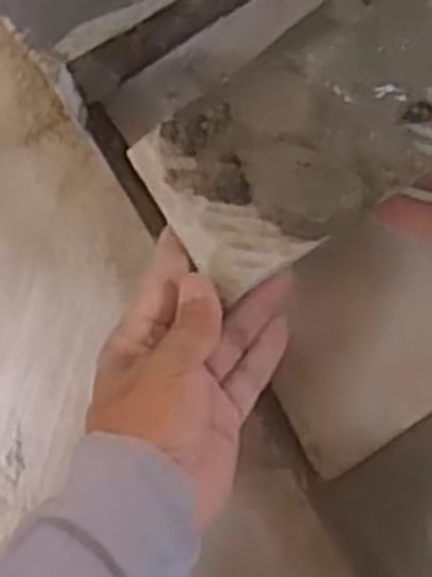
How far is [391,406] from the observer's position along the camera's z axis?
20.90 inches

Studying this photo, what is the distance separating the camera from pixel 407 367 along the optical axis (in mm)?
528

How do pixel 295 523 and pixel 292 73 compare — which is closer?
pixel 292 73

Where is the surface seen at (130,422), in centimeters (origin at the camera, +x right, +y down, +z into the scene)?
(-3.5, 5.5, 40.9)

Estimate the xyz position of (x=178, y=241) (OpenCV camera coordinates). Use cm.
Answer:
(-1.8, -2.4, 47.6)

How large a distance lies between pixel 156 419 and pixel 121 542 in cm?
5.3

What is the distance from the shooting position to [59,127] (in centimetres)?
52.8

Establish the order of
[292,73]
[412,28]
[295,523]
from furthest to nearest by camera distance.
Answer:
[295,523]
[412,28]
[292,73]

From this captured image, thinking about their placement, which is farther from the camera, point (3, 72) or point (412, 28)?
point (3, 72)

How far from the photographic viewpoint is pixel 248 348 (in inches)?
18.76

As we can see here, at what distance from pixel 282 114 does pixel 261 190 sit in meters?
0.043

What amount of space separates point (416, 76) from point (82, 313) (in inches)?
8.51

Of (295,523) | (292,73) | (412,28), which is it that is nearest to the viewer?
(292,73)

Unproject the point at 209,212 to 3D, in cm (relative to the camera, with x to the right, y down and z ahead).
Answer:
(-0.3, -3.8, 46.9)

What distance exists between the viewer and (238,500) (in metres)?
0.504

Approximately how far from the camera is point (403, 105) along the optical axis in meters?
0.442

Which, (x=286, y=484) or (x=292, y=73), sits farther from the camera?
(x=286, y=484)

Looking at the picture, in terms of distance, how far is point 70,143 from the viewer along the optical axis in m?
0.526

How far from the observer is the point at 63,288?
0.521 metres

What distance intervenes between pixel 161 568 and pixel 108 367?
94 millimetres

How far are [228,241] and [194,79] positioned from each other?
11.1cm

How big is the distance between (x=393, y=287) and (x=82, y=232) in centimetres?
17.3

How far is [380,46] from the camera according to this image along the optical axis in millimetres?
439
